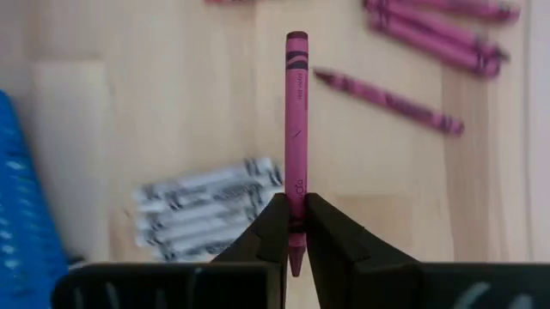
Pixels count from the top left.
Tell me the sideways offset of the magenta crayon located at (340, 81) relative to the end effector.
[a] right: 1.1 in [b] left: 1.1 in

[a] right: 1.1 in

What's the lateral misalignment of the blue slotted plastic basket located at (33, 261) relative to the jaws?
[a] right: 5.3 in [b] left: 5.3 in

[b] left: 5.3 in

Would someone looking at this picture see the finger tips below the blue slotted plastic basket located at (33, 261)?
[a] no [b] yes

[a] no

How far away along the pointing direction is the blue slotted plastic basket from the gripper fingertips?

0.7 in

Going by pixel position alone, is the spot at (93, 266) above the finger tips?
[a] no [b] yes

[a] no

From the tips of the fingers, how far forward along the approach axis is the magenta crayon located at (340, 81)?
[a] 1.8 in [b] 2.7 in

[b] 2.7 in

